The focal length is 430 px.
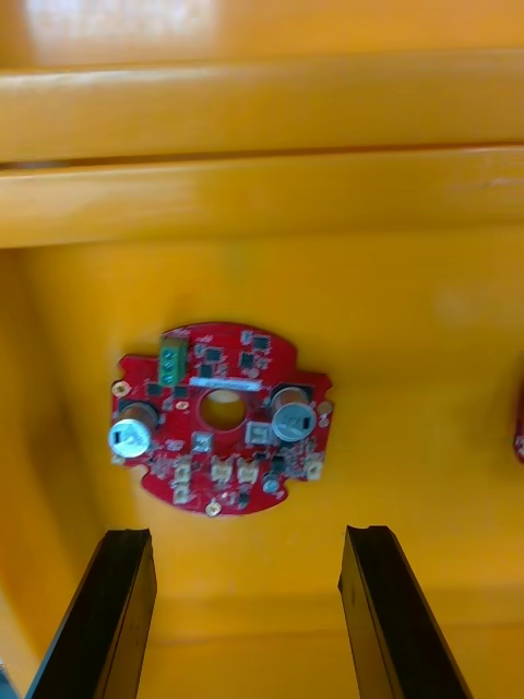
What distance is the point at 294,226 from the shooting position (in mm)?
89

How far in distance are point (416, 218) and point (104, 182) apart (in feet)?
0.207

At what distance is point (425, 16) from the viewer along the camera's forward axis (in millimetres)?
123

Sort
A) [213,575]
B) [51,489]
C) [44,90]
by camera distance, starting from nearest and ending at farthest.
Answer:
[44,90] → [51,489] → [213,575]

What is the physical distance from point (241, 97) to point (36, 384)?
137 mm

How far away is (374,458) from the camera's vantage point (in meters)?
0.201

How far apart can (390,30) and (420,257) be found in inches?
2.83

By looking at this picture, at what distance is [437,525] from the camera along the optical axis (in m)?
0.225

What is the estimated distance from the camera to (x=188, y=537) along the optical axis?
22.5 cm

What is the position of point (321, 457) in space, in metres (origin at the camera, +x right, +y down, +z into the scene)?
(0.030, 0.051, 0.186)

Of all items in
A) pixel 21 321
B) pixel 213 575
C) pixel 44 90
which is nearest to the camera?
pixel 44 90

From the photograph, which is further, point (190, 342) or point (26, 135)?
point (190, 342)

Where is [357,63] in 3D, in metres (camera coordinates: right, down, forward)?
(0.019, -0.048, 0.075)

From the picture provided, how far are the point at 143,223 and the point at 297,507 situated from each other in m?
0.173

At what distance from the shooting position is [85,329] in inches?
6.63

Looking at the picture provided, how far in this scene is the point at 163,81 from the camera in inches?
2.99

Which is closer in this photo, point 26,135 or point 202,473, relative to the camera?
point 26,135

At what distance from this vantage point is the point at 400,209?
0.283ft

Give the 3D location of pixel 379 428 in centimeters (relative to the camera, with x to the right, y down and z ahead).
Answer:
(5.7, 4.0, 19.3)

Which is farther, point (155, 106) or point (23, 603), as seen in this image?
point (23, 603)

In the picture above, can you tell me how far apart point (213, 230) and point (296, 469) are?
5.09 inches

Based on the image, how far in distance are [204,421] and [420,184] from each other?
128mm

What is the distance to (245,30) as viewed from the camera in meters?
0.124
